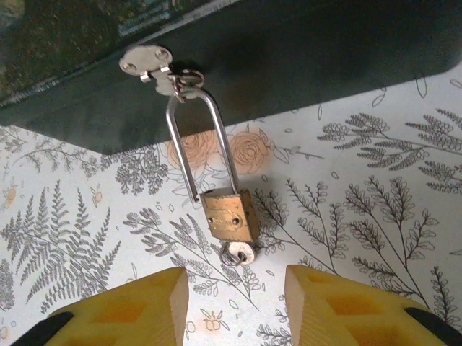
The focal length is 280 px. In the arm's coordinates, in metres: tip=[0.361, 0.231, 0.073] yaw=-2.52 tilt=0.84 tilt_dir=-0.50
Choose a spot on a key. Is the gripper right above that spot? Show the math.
Key: at (240, 254)
Spot straight below the gripper: (285, 271)
Gap right in the picture ≈ -0.026 m
Gap up in the picture ≈ 0.009 m
Picture right, in the arm's axes = (cos(yaw), sin(yaw)) = (cos(-2.52), sin(-2.52)) = (-0.813, -0.582)
Picture up, in the arm's axes = (-sin(yaw), cos(yaw)) = (0.582, -0.813)
Move = gap right × picture right + gap up × picture up = -0.026 × (-0.813, -0.582) + 0.009 × (0.582, -0.813) = (0.026, 0.008) m
Target = tip + move = (0.361, 0.231) + (0.026, 0.008) = (0.387, 0.239) m
Length of the move = √(0.026² + 0.008²) = 0.027 m
Lined up (within 0.02 m)? 0.027 ≥ 0.02, so no
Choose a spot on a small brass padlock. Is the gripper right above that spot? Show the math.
Small brass padlock: at (230, 214)
Spot straight below the gripper: (285, 271)
Gap right in the picture ≈ -0.020 m
Gap up in the picture ≈ 0.028 m
Picture right, in the arm's axes = (cos(yaw), sin(yaw)) = (cos(-2.52), sin(-2.52)) = (-0.813, -0.582)
Picture up, in the arm's axes = (-sin(yaw), cos(yaw)) = (0.582, -0.813)
Move = gap right × picture right + gap up × picture up = -0.020 × (-0.813, -0.582) + 0.028 × (0.582, -0.813) = (0.033, -0.011) m
Target = tip + move = (0.361, 0.231) + (0.033, -0.011) = (0.394, 0.220) m
Length of the move = √(0.033² + (-0.011)²) = 0.035 m
Lined up (within 0.02 m)? 0.035 ≥ 0.02, so no
